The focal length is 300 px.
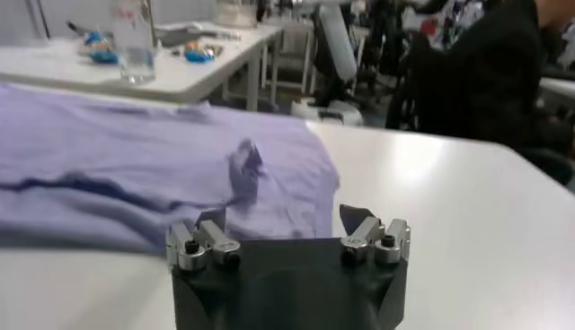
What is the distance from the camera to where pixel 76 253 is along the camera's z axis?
0.711ft

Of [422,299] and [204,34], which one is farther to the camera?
[204,34]

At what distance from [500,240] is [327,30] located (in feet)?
6.386

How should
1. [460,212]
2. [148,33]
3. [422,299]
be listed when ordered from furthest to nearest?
[148,33]
[460,212]
[422,299]

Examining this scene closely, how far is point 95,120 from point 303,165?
303 mm

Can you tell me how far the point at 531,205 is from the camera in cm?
34.1

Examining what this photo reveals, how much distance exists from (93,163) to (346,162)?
292mm

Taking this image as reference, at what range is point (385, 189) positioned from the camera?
340 millimetres

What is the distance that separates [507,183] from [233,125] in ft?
1.266

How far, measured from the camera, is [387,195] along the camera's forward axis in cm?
32.9

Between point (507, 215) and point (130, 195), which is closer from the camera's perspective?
point (130, 195)

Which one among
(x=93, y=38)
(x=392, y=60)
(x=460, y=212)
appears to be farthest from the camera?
(x=392, y=60)

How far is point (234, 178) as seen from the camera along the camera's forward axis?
1.001 feet

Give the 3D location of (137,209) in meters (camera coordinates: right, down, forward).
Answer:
(-0.136, 0.036, 0.262)

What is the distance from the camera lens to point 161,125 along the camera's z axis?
429mm

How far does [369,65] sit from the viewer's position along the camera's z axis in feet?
12.063

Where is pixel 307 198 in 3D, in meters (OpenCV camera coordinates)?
(0.017, 0.031, 0.304)

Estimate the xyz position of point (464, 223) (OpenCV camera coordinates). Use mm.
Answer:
(174, 56, 298)

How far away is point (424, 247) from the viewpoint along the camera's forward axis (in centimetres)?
26.3

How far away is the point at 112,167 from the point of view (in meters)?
0.317

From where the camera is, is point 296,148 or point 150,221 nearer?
point 150,221

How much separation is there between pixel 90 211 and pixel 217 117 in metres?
0.261

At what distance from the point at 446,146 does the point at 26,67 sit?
2.761 feet
